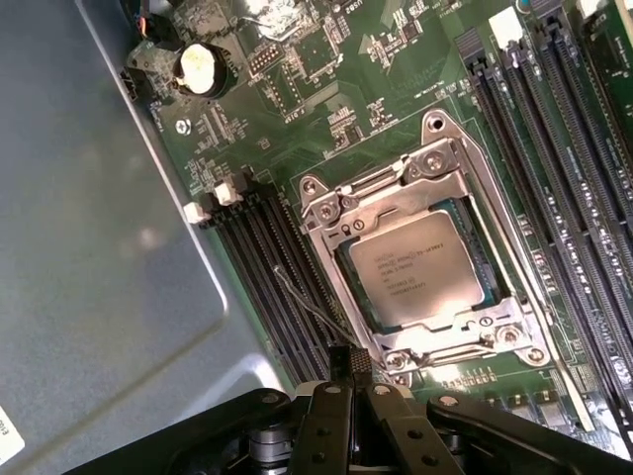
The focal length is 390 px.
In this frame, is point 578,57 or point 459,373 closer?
point 578,57

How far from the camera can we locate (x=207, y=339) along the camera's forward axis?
0.17m

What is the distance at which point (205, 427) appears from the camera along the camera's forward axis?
0.303 feet

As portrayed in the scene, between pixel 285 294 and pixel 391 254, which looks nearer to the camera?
pixel 391 254

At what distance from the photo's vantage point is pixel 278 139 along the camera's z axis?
0.540 ft

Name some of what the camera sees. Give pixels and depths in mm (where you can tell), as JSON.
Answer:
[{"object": "grey case wall", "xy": [90, 248], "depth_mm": 144}, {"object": "cpu", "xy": [420, 270], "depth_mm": 147}, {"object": "green motherboard", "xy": [298, 80], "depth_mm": 155}, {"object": "thin wire lever", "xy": [309, 306]}]

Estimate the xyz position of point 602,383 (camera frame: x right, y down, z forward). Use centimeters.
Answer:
(10.2, 5.1, 13.8)

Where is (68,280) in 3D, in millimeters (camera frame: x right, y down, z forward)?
(-86, 13, 134)

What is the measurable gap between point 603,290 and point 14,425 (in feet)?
0.60

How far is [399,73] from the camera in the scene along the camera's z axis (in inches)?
5.46

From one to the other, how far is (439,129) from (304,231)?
6.6 centimetres

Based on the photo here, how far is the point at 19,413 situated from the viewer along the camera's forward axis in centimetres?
11.0

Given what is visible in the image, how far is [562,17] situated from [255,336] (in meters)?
0.17

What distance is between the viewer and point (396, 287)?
15.2 cm

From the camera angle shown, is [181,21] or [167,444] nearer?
[167,444]

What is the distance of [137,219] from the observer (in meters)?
0.17

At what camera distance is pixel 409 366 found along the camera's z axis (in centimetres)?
16.3

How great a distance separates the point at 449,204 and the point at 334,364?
71 mm
